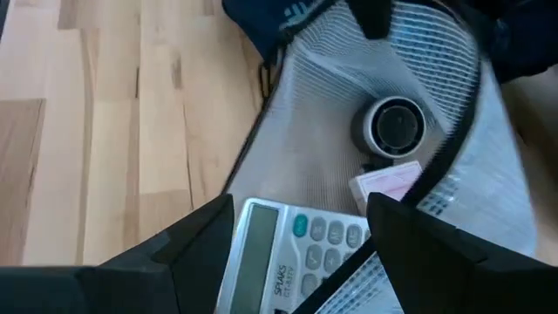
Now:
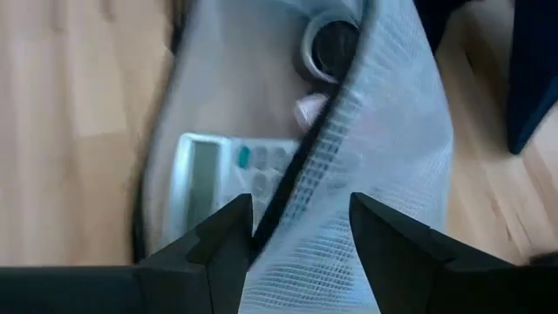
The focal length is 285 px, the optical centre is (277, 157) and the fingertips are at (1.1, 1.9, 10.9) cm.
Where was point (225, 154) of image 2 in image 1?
[281, 220]
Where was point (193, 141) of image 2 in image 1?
[254, 205]
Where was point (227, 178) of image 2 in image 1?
[280, 244]
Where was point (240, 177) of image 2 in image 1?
[294, 245]
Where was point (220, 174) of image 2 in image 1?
[275, 239]
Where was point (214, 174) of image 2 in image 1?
[274, 240]
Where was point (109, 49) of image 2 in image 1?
[176, 115]
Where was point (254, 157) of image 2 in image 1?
[310, 227]
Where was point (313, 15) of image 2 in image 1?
[379, 96]
